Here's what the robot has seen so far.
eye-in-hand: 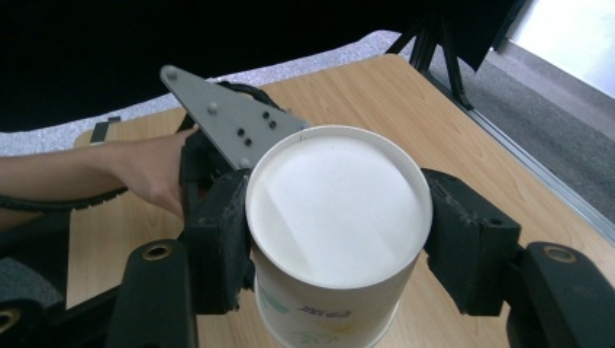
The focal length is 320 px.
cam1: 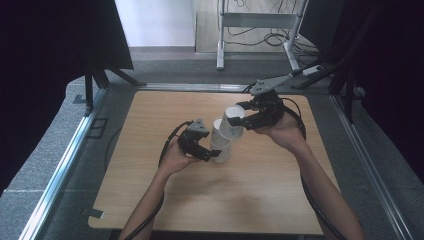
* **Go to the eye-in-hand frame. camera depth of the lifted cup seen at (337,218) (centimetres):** 8.5
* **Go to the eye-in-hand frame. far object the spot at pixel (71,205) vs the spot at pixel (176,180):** spot at pixel (71,205)
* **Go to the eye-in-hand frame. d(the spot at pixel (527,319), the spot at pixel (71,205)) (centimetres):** 35.2
